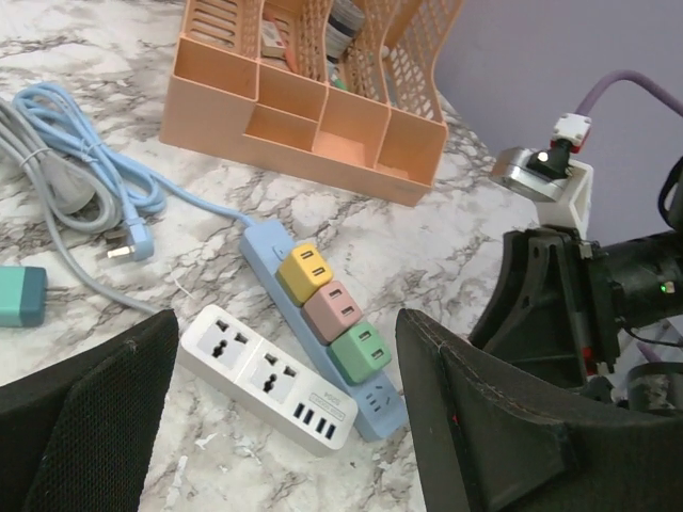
**Please state which is smaller in reality, the white power strip at pixel column 240, row 363 or the pink charger at pixel column 332, row 312.**
the pink charger

**Pretend the robot grabs the pink charger at pixel column 332, row 312 and brings it to the teal adapter at pixel column 8, row 287. Does the gripper carry it left or right in the frame?**
left

**Which way across the photo must the white power strip at pixel column 240, row 363 be dragged so that it reaches the teal adapter at pixel column 8, row 287? Answer right or left.**
left

